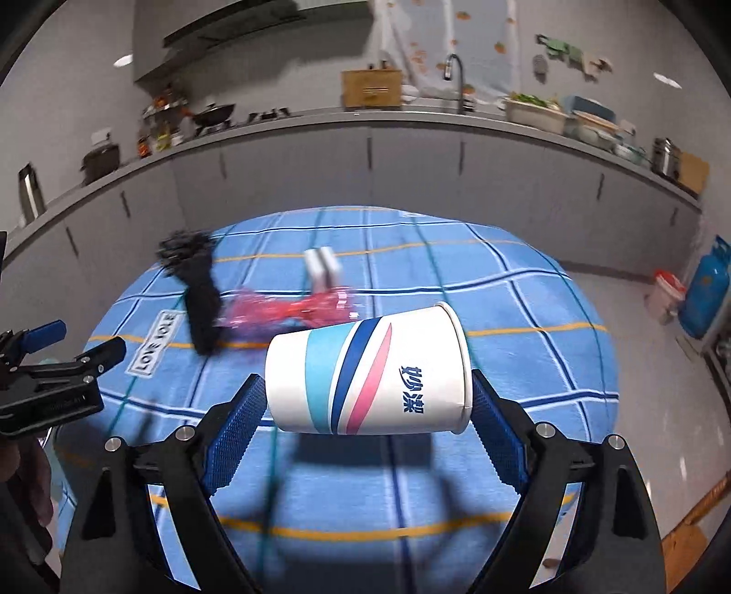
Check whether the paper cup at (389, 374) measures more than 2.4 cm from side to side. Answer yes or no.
yes
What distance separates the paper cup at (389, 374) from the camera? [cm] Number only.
10.9
